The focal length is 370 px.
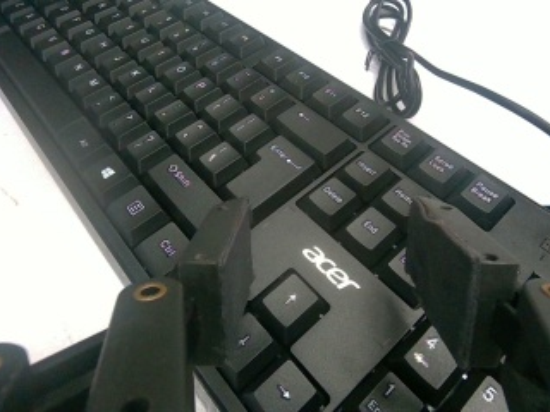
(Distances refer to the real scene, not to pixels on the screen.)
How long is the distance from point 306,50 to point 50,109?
14.5cm

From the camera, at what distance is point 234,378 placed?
0.357 feet

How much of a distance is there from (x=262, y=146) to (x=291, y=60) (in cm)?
5.7

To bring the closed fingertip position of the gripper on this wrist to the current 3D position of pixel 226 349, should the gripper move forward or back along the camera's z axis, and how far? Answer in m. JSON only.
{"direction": "back", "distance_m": 0.035}

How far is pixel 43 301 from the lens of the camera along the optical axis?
5.77 inches

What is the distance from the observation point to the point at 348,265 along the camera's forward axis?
127mm

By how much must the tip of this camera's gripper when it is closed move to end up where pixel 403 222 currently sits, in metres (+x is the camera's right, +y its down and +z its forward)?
(0.030, -0.001, 0.019)

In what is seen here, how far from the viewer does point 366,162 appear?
0.146 m

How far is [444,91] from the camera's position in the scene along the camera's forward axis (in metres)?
0.200

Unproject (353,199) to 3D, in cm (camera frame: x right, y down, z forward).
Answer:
(2.9, -0.2, 13.7)

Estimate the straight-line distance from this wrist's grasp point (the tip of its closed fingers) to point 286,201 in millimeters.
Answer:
36

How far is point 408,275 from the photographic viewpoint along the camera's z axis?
11.8cm

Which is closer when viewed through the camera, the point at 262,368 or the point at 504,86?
the point at 262,368

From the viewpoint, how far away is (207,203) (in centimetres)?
14.3

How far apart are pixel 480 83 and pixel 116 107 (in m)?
0.194

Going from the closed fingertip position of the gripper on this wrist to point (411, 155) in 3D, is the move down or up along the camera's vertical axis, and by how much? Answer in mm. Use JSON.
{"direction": "up", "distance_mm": 27}

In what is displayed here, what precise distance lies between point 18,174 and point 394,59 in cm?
20.1

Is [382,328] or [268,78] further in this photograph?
[268,78]

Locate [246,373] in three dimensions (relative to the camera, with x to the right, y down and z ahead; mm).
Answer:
(-8, 49, 109)

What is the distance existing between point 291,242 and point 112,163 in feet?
0.275

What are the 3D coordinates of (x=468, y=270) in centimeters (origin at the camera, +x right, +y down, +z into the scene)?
(3.7, 1.2, 6.9)

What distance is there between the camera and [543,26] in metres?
0.234

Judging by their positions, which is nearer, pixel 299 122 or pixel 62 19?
pixel 299 122

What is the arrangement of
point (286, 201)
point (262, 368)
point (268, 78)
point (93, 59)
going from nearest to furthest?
point (262, 368) → point (286, 201) → point (268, 78) → point (93, 59)

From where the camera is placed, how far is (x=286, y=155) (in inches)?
5.99

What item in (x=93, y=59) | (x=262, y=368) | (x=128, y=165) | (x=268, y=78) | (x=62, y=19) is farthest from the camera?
(x=62, y=19)

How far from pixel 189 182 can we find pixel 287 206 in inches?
1.58
